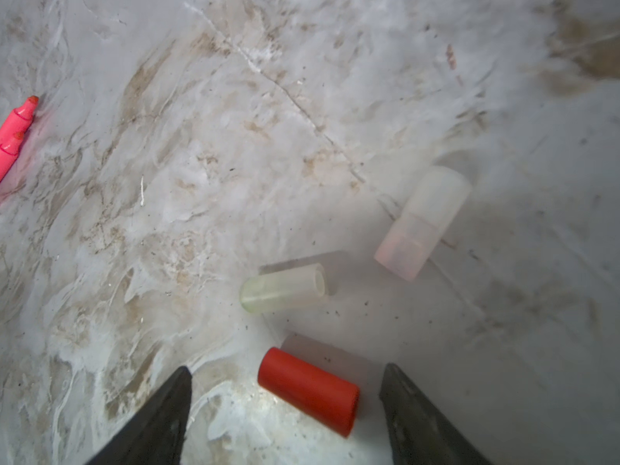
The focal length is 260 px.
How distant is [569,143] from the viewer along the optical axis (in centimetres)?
8.7

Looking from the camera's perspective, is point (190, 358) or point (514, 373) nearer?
point (514, 373)

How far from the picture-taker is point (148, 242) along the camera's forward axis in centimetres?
15.6

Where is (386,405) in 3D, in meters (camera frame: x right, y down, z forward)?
(0.026, 0.056, 0.094)

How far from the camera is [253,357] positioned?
0.399 ft

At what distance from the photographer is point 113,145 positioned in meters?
0.178

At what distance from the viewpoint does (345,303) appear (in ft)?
0.355

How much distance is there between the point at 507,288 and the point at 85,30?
33.6 cm

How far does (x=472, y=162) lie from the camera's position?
0.315 feet

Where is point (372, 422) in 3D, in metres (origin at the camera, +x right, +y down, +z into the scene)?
(0.023, 0.067, 0.101)

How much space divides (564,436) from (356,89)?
12.8 centimetres

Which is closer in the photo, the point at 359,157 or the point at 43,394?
the point at 359,157

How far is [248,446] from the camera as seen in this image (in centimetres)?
11.9

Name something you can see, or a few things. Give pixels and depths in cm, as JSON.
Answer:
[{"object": "red cap", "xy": [309, 392], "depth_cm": 9.7}, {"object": "counter", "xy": [162, 201], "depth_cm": 15.4}]

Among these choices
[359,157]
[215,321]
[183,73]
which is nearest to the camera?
[359,157]

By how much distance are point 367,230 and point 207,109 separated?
0.371 feet

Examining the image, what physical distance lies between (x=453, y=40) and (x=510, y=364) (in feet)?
0.349

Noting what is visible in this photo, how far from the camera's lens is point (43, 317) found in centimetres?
19.6
